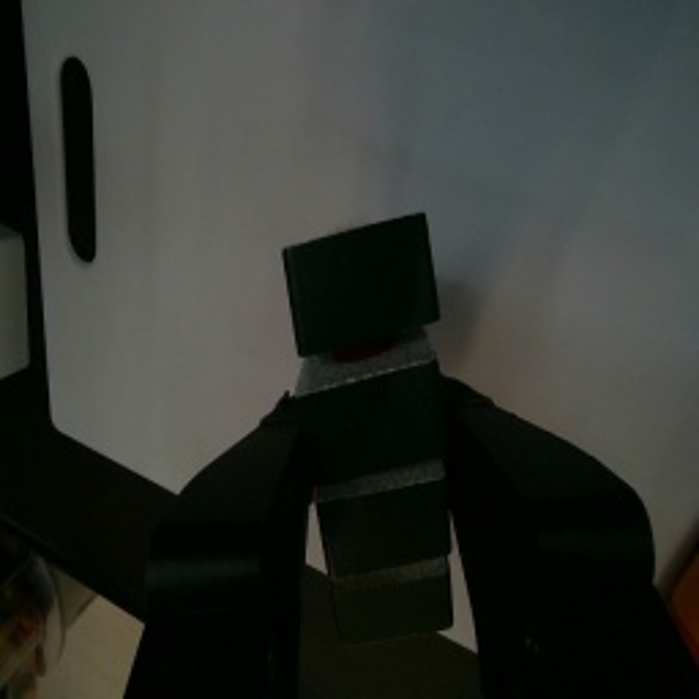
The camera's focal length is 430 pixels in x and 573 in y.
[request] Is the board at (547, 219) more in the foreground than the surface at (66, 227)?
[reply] yes
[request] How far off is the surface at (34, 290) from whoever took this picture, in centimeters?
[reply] approximately 24.4 centimeters
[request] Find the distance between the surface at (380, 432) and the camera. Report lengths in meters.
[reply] approximately 0.097 meters
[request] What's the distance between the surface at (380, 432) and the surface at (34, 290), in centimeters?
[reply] approximately 24.3 centimeters
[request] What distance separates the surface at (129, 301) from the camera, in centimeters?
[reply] approximately 22.1 centimeters
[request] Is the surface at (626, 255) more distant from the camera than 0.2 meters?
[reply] no
